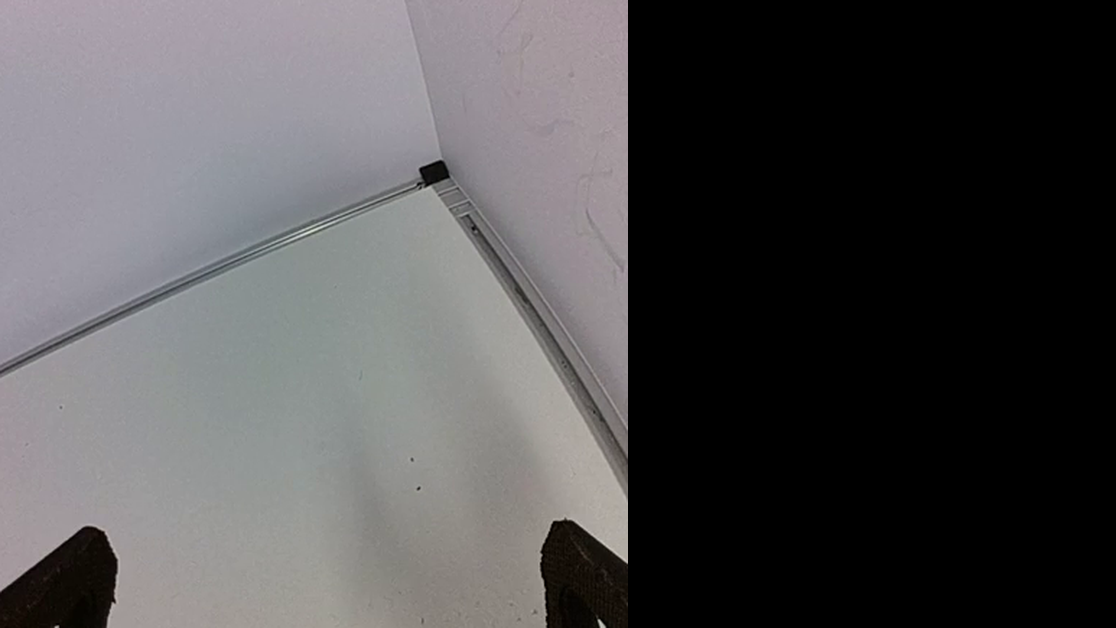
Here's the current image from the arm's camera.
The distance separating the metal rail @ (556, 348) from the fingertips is 31 cm.
